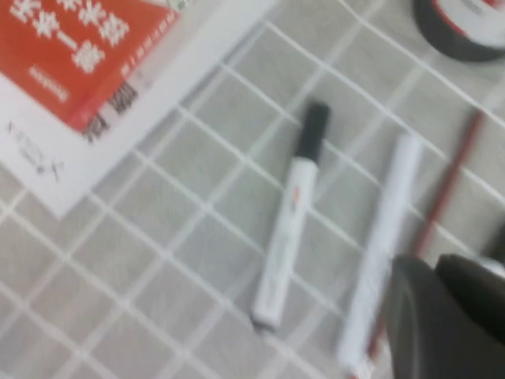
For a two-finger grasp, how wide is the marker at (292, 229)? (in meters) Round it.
Around 0.02 m across.

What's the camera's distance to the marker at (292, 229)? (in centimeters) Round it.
Approximately 29 cm.

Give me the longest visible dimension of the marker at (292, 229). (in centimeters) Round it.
Probably 14 cm.

